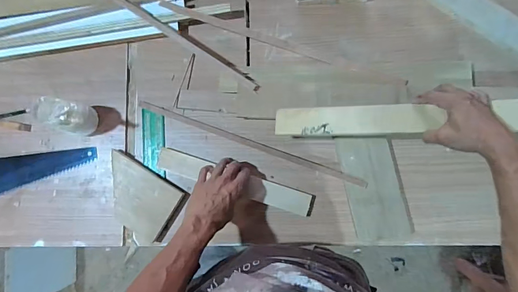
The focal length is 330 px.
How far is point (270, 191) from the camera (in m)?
0.64
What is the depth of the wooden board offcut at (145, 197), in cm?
66.2
